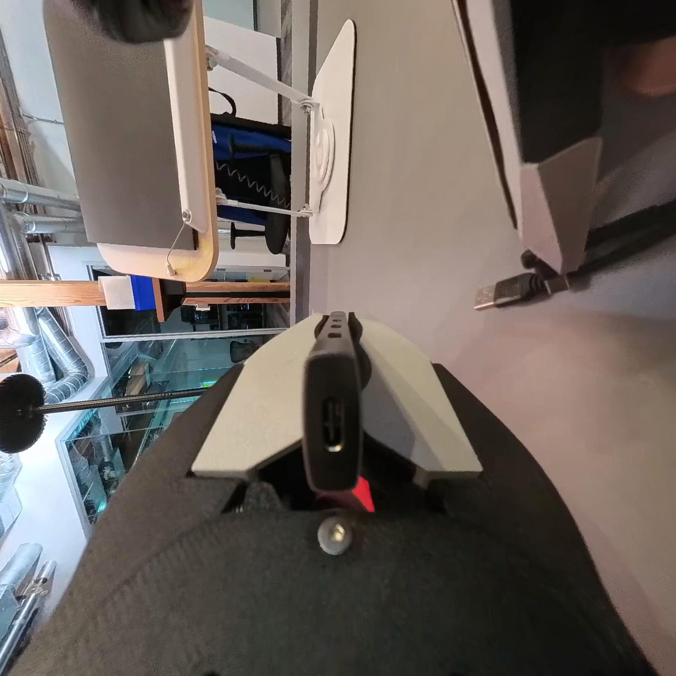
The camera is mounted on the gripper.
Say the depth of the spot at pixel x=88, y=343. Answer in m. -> 3.554 meters
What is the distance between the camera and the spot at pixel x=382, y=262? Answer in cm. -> 27.1 centimeters
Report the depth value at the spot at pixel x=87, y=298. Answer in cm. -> 233.1 centimeters
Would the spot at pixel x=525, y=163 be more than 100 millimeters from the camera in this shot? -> No
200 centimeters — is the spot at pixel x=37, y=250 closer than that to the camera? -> No
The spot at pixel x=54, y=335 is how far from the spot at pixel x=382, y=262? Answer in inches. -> 160.5 inches
